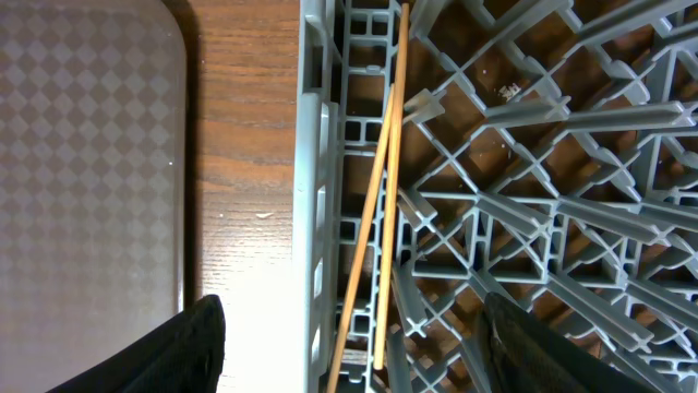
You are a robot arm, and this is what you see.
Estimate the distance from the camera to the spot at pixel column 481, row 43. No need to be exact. 232mm
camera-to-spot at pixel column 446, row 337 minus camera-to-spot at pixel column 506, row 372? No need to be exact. 186mm
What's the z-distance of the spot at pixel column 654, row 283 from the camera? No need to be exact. 238mm
